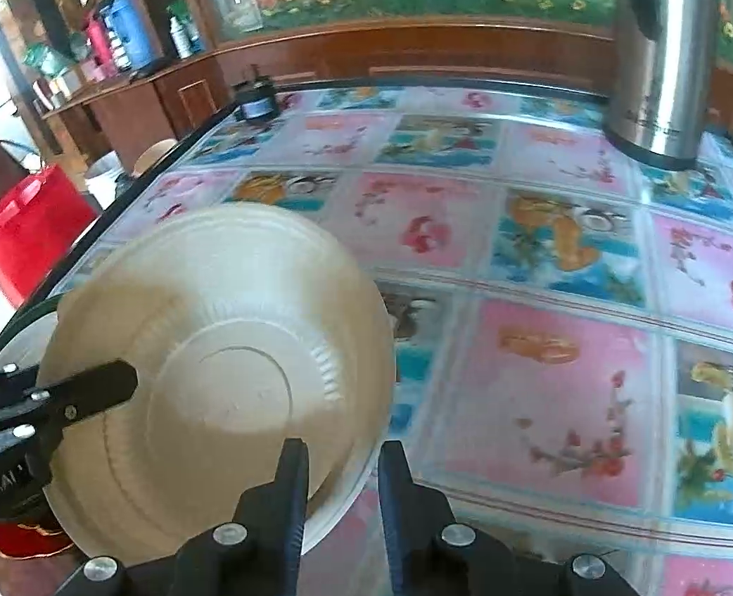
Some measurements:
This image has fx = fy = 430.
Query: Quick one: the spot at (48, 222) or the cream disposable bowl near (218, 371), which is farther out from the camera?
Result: the spot at (48, 222)
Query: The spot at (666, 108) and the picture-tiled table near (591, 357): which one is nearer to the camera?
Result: the picture-tiled table near (591, 357)
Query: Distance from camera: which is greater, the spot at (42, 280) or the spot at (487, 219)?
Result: the spot at (42, 280)
